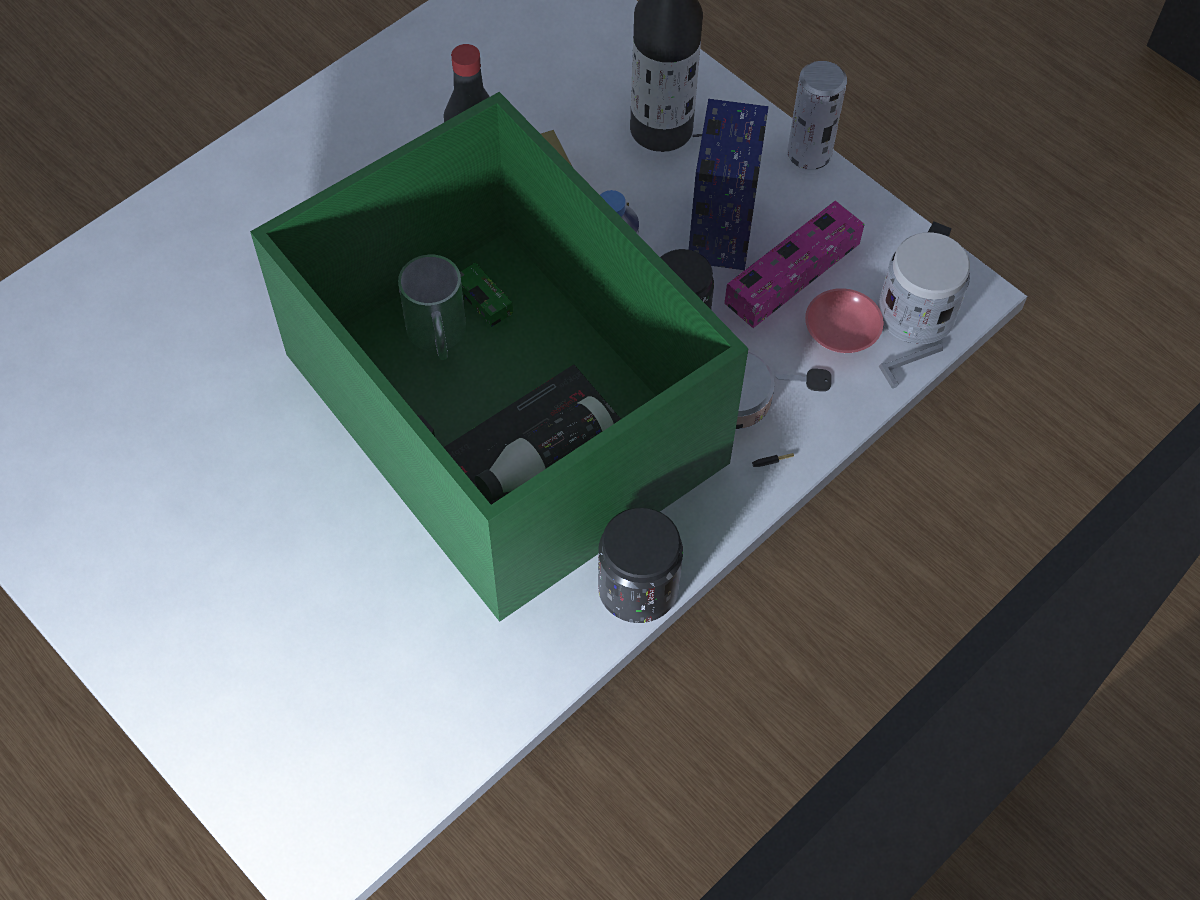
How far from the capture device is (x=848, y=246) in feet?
5.953

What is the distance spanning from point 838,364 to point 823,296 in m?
0.081

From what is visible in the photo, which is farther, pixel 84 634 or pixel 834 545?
pixel 834 545

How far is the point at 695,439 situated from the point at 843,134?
161.7 centimetres

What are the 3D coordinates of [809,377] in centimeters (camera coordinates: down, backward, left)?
(-7.9, -174.2, -22.8)

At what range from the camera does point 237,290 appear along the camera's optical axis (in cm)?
179.6

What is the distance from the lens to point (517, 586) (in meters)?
1.561

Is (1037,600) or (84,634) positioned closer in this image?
(1037,600)

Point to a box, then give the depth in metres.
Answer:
(793, 264), 1.773 metres

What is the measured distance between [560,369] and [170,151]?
1.549 m

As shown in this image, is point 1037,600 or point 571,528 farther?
point 571,528

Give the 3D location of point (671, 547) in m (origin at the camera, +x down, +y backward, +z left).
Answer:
(0.093, -1.523, -0.068)

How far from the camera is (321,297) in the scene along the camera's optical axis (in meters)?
1.698

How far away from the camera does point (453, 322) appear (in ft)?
5.651

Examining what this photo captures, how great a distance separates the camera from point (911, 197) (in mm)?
2966

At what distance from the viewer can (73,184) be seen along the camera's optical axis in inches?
116.72

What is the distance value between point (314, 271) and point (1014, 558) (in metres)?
1.398

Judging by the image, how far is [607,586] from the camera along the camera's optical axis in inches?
61.16
